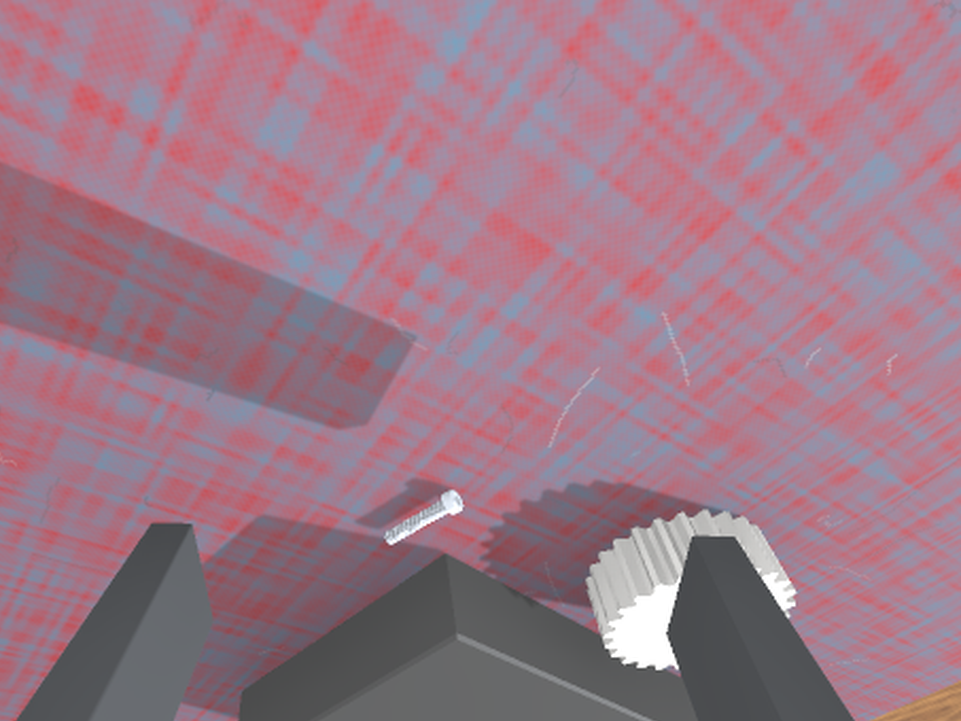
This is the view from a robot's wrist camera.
teleop check: sideways distance from claw to the box located at (465,707)?
7 mm right
Which of the bolt located at (446,503) or the gear located at (652,575) is nearest the gripper's fingertips?
A: the gear B: the bolt
B
Tell the distance of the fingers tips to the spot at pixel (177,185).
A: 11 mm B: 21 mm C: 39 mm D: 74 mm
D
my fingertips and the spot at pixel (518,630): how far apart?
A: 23 mm B: 45 mm C: 12 mm
B
